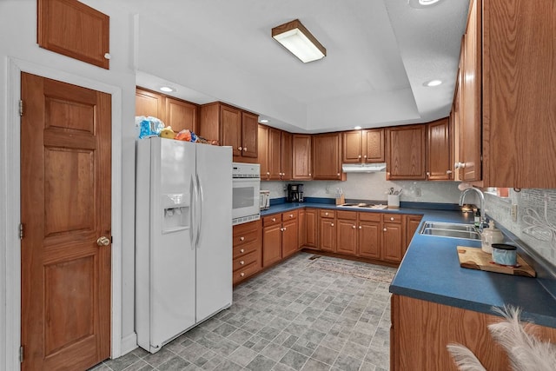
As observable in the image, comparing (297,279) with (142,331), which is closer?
(142,331)

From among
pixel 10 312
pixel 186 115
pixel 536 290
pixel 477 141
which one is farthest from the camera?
pixel 186 115

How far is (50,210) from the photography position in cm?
168

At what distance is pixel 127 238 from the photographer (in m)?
2.07

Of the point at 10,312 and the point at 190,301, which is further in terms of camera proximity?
the point at 190,301

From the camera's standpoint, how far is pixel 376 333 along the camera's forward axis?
2.29 m

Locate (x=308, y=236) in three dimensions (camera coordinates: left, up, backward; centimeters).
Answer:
(-54, -89, -460)

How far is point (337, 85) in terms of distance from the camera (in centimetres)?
364

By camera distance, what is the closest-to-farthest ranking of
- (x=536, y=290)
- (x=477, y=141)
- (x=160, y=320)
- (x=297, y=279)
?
1. (x=477, y=141)
2. (x=536, y=290)
3. (x=160, y=320)
4. (x=297, y=279)

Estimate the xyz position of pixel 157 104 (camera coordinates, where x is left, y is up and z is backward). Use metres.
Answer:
(1.19, 0.80, -2.61)

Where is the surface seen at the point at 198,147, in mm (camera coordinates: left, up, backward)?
(699, 336, -2318)

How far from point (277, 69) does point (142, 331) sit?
2.91m

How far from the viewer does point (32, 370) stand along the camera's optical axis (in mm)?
1624

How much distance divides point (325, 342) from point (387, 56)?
278 centimetres

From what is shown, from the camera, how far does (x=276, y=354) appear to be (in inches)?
79.3

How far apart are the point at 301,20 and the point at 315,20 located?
112 millimetres

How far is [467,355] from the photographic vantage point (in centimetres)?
81

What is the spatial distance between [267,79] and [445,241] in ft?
8.95

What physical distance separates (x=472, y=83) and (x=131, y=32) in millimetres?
2302

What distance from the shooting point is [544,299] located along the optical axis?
3.53 ft

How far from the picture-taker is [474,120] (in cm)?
94

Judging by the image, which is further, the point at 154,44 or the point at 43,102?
the point at 154,44

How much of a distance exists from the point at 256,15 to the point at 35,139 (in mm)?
1742
